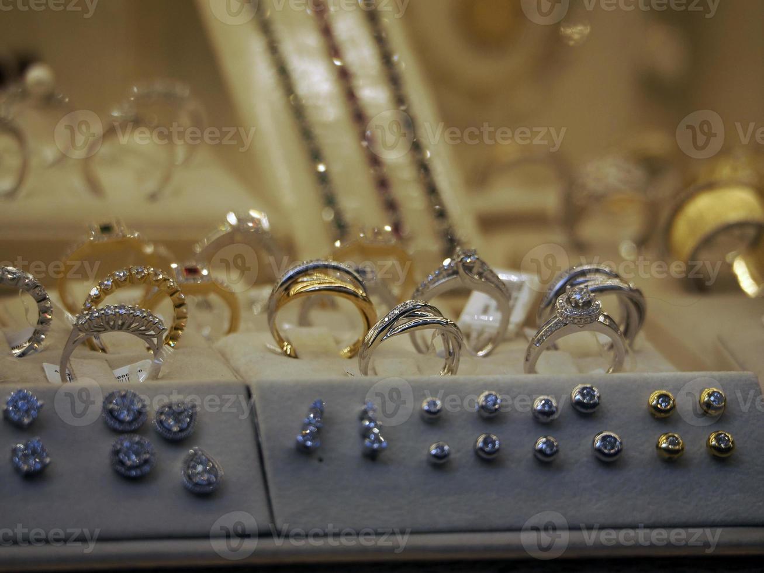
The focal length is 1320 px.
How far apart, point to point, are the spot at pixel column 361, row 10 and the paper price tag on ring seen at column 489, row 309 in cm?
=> Approximately 13.8cm
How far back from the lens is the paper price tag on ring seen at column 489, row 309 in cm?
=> Approximately 28.9cm
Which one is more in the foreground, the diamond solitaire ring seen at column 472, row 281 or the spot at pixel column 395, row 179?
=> The diamond solitaire ring seen at column 472, row 281
